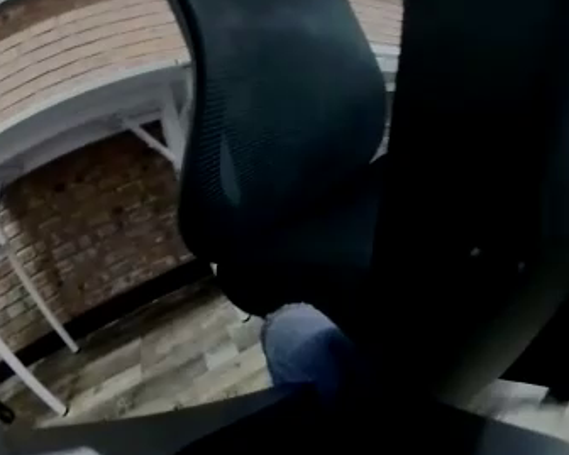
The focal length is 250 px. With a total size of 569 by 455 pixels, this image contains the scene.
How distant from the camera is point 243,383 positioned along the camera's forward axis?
59.6 cm

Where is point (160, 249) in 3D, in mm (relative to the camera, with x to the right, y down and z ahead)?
(-547, 86, 1102)

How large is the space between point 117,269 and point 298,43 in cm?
110.8

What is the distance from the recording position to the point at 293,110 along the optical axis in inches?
11.89

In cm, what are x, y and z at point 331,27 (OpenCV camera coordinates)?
(5.9, -31.6, 35.5)

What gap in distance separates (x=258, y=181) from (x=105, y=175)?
966mm

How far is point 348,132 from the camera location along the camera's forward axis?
38.7cm

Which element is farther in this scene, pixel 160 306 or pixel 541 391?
pixel 160 306

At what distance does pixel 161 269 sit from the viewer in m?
1.12

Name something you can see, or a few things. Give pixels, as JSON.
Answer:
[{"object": "blue cloth", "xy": [303, 345]}]

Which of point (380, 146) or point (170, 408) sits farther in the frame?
point (170, 408)

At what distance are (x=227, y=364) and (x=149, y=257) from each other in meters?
0.65

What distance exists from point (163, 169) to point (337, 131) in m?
0.89

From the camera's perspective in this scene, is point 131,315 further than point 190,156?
Yes

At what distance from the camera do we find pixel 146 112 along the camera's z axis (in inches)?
29.67

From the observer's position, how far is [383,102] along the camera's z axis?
47.1cm

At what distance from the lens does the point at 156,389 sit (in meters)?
0.64

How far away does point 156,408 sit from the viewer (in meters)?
0.58
